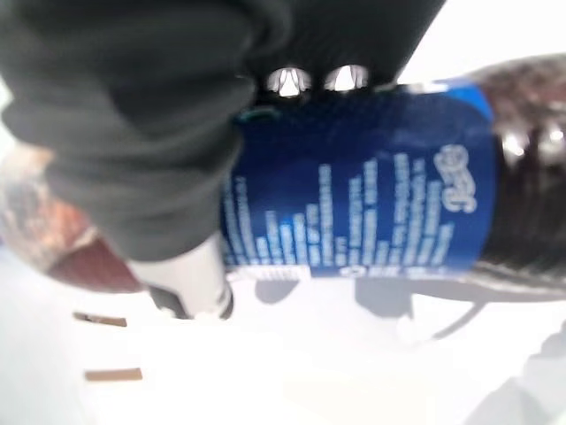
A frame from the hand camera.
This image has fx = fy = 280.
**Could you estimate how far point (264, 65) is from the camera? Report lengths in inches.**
About 2.7 in.

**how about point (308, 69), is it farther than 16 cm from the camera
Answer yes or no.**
no

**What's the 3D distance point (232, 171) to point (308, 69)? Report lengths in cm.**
Estimated: 3.2 cm.

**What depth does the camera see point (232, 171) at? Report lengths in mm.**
That's 71 mm.

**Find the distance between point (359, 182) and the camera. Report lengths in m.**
The camera is 0.067 m from point (359, 182).

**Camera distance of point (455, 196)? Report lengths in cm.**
Its depth is about 6.6 cm.

